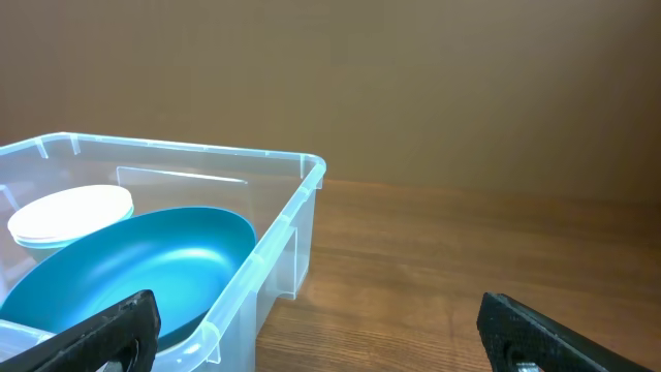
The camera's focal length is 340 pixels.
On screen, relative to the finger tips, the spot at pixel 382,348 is lower.
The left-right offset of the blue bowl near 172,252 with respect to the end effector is 17.5 centimeters left.
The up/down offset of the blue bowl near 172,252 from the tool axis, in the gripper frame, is 15.4 centimeters down.
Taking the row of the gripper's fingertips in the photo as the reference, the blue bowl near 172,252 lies above it.
